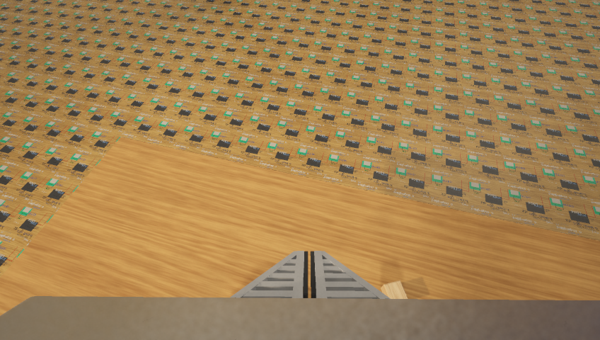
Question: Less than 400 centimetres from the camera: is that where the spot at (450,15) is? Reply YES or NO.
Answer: YES

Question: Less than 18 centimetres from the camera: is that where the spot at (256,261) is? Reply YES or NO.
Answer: NO

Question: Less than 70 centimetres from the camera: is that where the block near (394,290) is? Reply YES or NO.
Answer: YES

